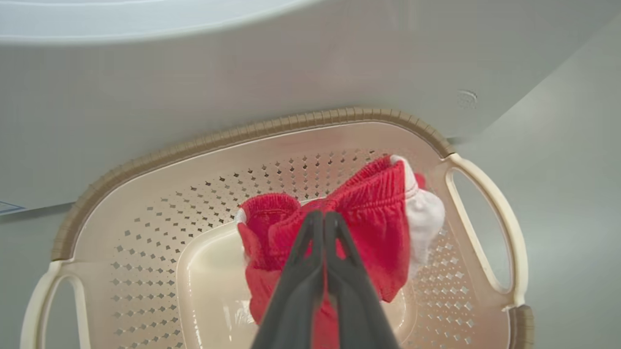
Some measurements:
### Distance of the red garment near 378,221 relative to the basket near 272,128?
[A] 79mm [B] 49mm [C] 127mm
C

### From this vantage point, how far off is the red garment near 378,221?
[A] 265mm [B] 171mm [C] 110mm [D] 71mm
C

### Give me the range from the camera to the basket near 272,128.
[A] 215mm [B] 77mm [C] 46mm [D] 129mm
A

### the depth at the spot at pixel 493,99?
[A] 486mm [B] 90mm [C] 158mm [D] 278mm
D

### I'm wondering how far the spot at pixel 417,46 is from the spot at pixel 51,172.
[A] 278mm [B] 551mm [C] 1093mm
A

